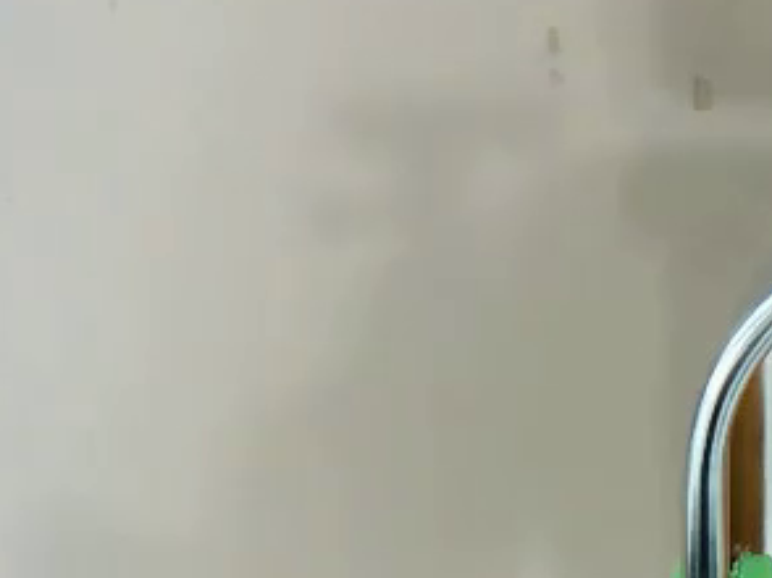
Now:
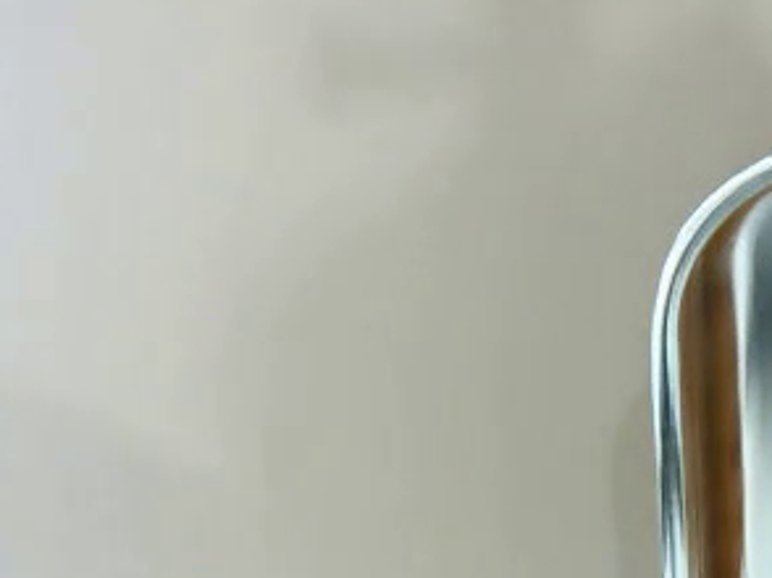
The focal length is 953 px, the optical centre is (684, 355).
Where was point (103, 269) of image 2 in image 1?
[247, 269]
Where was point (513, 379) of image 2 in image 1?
[504, 313]
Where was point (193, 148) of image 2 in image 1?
[311, 192]
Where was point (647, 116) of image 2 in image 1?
[571, 158]
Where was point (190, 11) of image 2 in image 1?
[310, 113]
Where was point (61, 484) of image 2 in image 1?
[201, 421]
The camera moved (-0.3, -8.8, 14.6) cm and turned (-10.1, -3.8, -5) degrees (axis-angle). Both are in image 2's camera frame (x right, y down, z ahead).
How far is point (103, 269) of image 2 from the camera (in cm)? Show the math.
Same point in image 1: (247, 269)
Lens distortion: too large to triangulate
Depth by eye ~ 19.9 cm
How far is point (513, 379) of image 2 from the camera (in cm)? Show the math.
Same point in image 1: (504, 313)
Lens distortion: small
With the camera's turn undone = (504, 313) rotated by (10.1, 3.8, 5) degrees = (577, 130)
Shift in y = 130 - 379 = -249 px
Pixels from centre = 130 - 355 = -225 px
Depth = (focal length * move down - pixels from centre * move ahead) / shift = (953 * (-8.8) - (-225) * 14.6) / (-249) = (-8386.4 - (-3285)) / (-249) = -5101.4 / (-249) = 20.5 cm
